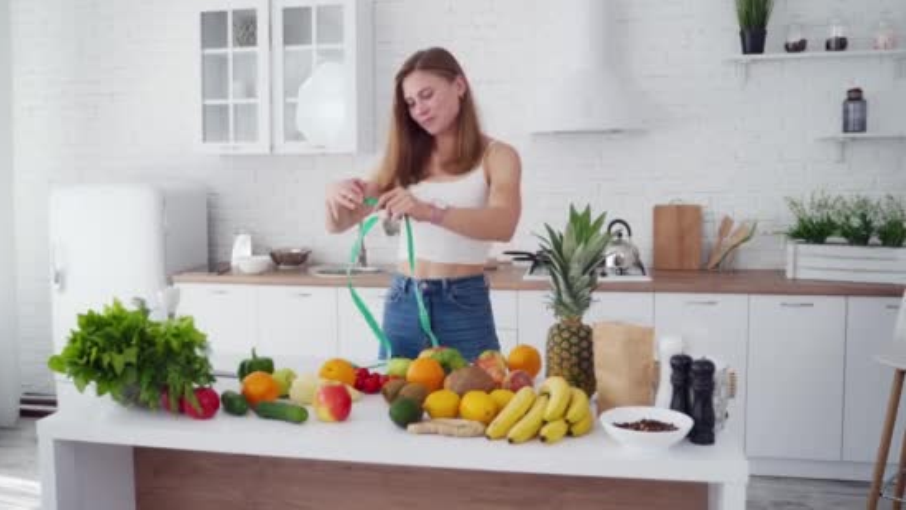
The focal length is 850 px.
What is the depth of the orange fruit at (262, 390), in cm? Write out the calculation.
Edge pixels: (240, 389), (279, 389)
Actual span ≈ 8.6 cm
Span in the image = 279 - 240 = 39 px
Depth = focal length * actual span / span in the image = 850 * 8.6 / 39 = 187.4 cm
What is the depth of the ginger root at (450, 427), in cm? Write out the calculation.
Edge pixels: (409, 424), (485, 430)
Actual span ≈ 15.0 cm
Span in the image = sqrt((485 - 409)^2 + (430 - 424)^2) = 76 px
Depth = focal length * actual span / span in the image = 850 * 15.0 / 76 = 167.8 cm
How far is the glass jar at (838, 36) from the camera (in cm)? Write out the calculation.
Edge pixels: (836, 18), (836, 51)
Actual span ≈ 16.0 cm
Span in the image = 51 - 18 = 33 px
Depth = focal length * actual span / span in the image = 850 * 16.0 / 33 = 412.1 cm
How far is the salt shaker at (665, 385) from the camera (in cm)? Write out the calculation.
Edge pixels: (670, 334), (668, 408)
Actual span ≈ 15.6 cm
Span in the image = sqrt((670 - 668)^2 + (408 - 334)^2) = 74 px
Depth = focal length * actual span / span in the image = 850 * 15.6 / 74 = 179.2 cm
